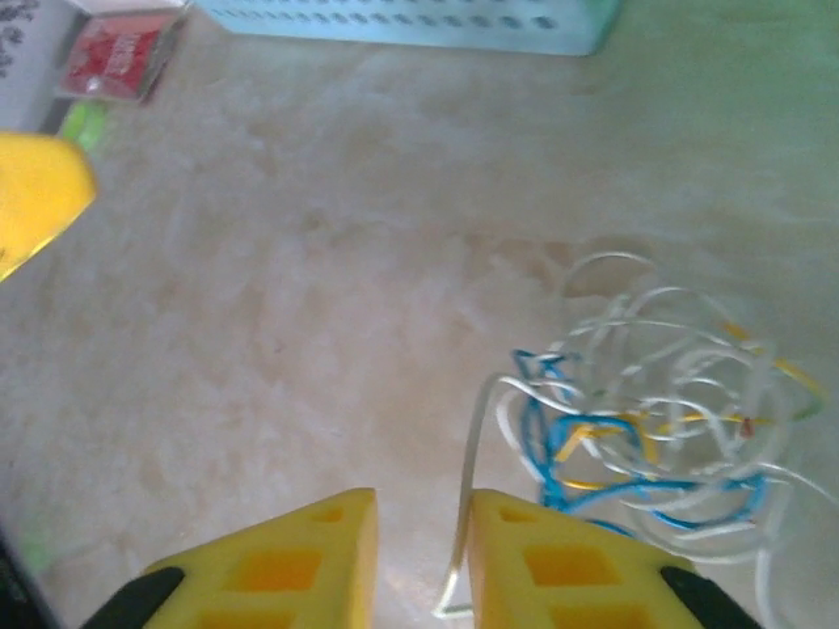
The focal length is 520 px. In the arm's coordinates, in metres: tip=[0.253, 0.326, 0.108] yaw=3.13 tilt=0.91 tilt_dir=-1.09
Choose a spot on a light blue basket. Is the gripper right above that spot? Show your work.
Light blue basket: pixel (552, 26)
Spot straight below the gripper: (569, 503)
Gap right in the image ~ 0.016 m (measured in the arm's xy plane; from this camera angle, the point appears left of the landing spot)
Gap up in the image ~ 0.174 m
Image right, in the arm's axes = (cos(yaw), sin(yaw)) = (cos(3.13), sin(3.13)) = (-1.000, 0.012)
Image up, in the arm's axes = (-sin(yaw), cos(yaw)) = (-0.012, -1.000)
Move = gap right * image right + gap up * image up = 0.016 * (-1.000, 0.012) + 0.174 * (-0.012, -1.000) = (-0.018, -0.174) m
New position = tip + move = (0.253, 0.326) + (-0.018, -0.174) = (0.235, 0.152) m
Length of the move = sqrt((-0.018)**2 + (-0.174)**2) = 0.175 m
Lined up (within 0.02 m)? 0.175 >= 0.02, so no
